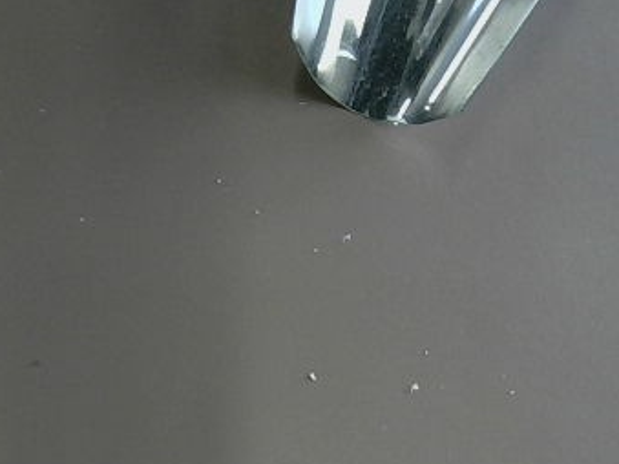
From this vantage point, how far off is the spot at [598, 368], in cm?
32
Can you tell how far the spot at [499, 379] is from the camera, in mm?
324
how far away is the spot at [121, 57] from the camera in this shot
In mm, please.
329
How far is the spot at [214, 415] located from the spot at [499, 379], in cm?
11
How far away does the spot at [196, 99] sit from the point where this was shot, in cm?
33
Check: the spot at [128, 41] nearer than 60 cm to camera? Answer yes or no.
yes
